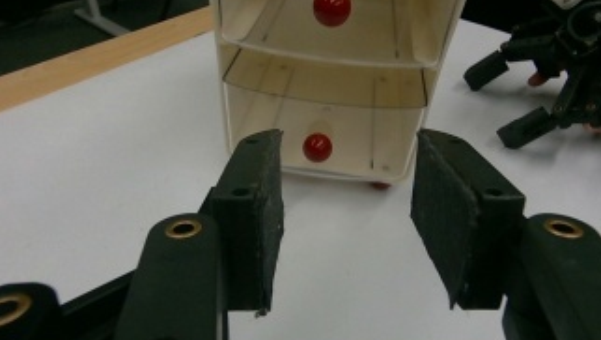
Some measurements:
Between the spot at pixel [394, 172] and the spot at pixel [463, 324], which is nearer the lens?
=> Closer: the spot at pixel [463, 324]
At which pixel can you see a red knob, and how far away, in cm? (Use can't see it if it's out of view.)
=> [331, 6], 17.9 cm
